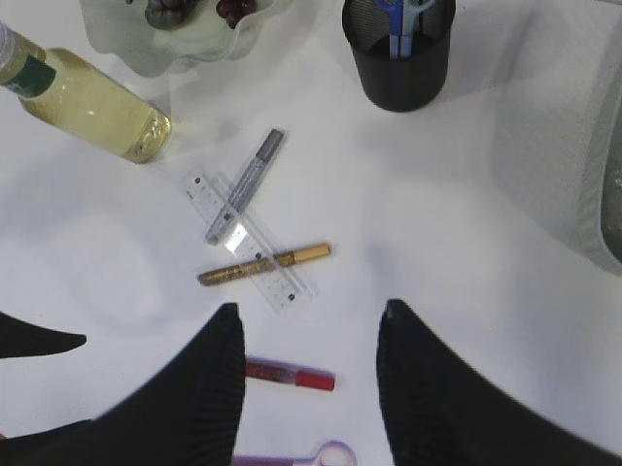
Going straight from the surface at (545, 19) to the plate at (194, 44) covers 34.8 centimeters.
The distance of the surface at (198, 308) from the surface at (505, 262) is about 28.5 centimeters.
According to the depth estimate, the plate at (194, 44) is 52.1 centimeters from the camera.
